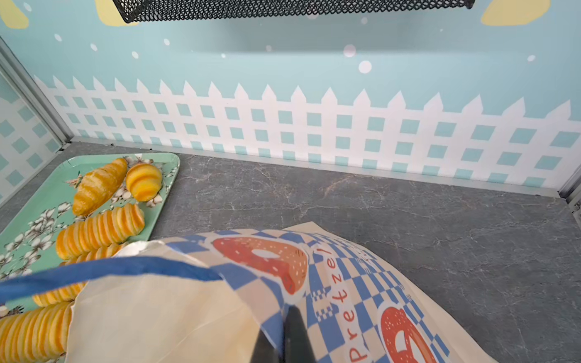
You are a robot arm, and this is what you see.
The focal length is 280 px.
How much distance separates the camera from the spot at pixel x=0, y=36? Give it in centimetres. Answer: 59.9
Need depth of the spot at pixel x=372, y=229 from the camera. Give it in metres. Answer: 0.493
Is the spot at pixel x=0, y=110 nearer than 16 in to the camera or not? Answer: no
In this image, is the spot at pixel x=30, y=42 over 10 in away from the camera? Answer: yes
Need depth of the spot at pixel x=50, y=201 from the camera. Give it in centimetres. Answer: 59.1
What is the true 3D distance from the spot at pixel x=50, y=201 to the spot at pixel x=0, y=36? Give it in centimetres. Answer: 37.3
